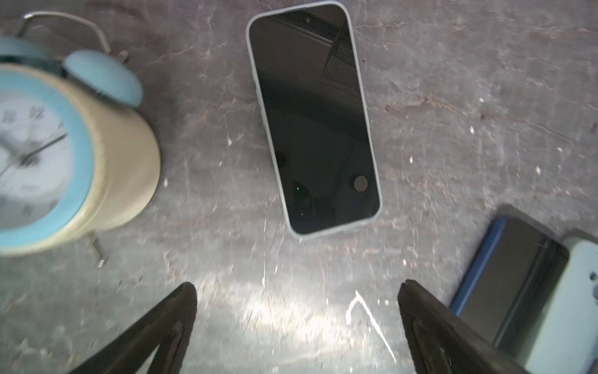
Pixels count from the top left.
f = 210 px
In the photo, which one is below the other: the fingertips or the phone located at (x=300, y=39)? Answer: the fingertips
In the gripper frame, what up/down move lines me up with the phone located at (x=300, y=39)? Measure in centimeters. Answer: up by 10 cm
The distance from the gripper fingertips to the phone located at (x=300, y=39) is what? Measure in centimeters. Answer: roughly 15 cm
